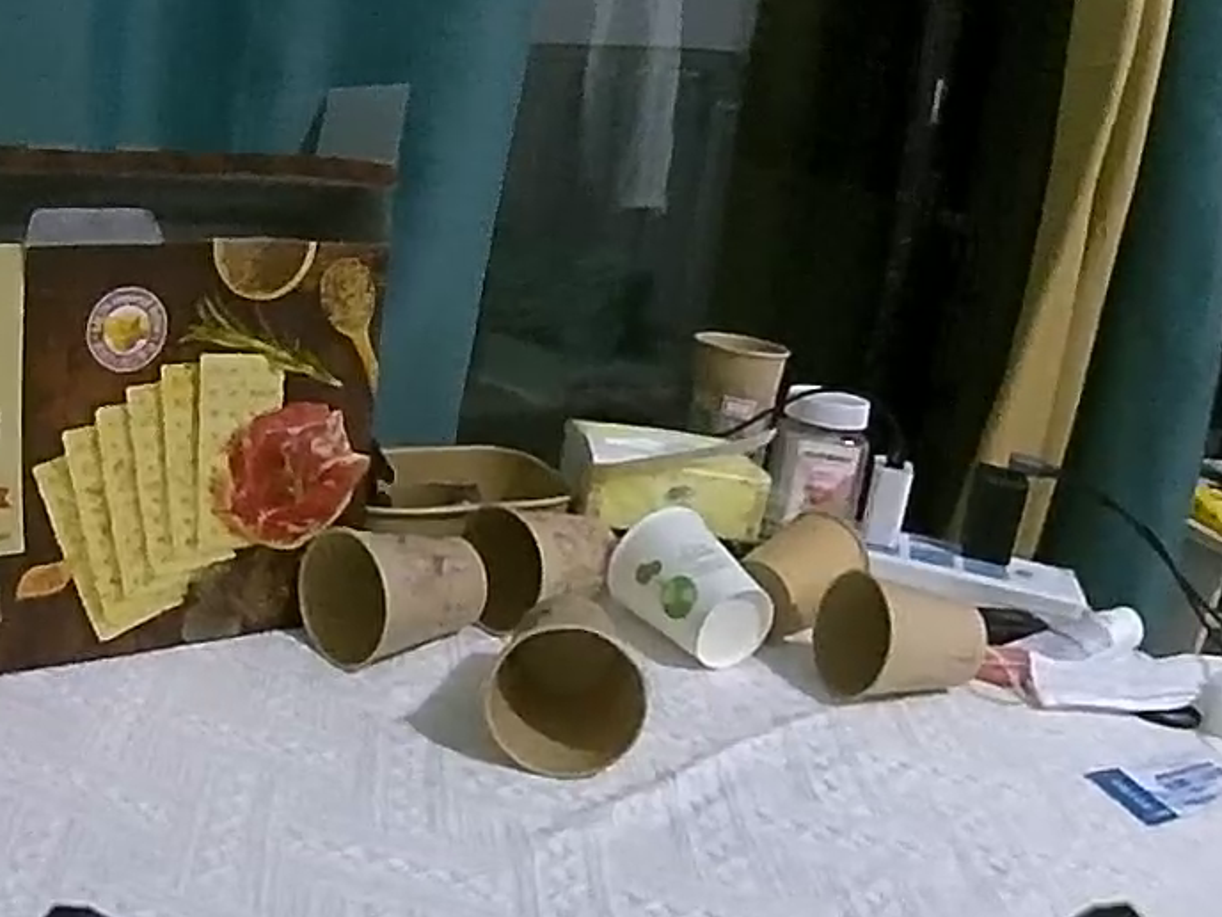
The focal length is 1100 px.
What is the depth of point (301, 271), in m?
0.531
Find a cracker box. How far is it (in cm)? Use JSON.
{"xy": [61, 400], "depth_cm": 47.4}
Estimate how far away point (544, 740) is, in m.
0.528
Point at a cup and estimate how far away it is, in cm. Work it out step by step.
Position in the image: (672, 567)
Opposite edges: (629, 529), (752, 652)
Size in the image = sqrt((752 - 629)^2 + (652 - 529)^2) = 174 px
Physical size: about 10.4 cm
Depth = focal length * physical size / size in the image = 1100 * 10.4 / 174 = 65.7 cm
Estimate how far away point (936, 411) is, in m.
1.298
